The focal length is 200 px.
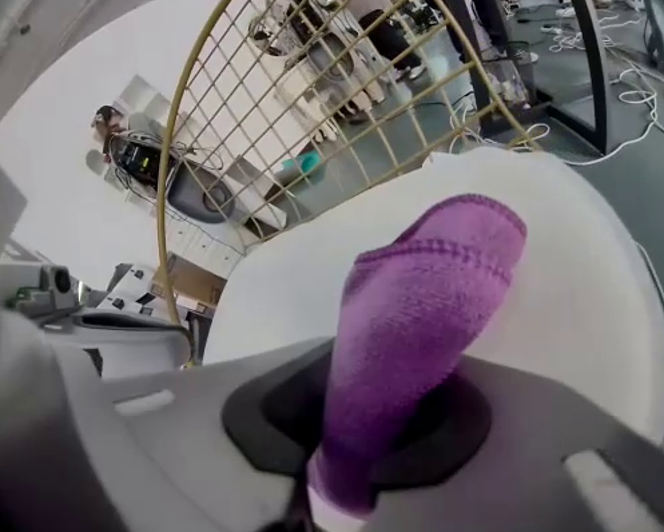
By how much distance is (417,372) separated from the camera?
76 millimetres

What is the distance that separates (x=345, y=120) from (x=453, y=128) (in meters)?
1.513

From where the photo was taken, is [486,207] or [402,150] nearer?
[486,207]

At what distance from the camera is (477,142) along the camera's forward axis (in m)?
0.592

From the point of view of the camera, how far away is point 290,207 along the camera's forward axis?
1.633 m

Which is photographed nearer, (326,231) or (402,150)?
(326,231)

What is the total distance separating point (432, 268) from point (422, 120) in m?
1.302

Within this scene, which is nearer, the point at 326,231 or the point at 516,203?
the point at 516,203

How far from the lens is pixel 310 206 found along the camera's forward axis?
1419 mm

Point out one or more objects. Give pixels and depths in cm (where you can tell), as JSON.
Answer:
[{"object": "purple cloth", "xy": [425, 292], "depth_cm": 6.9}, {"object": "round white seat", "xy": [573, 302]}]

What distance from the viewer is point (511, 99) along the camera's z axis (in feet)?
1.472

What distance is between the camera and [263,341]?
22.2 centimetres

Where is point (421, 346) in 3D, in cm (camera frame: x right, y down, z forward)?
(3.5, 3.3, 7.4)

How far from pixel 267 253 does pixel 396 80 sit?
7.744ft

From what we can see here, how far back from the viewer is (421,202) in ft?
0.476

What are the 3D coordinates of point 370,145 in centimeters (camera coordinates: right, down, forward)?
(24.9, -82.3, 121.0)

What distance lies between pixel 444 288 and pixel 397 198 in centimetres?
12.4

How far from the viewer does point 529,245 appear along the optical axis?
7.3cm
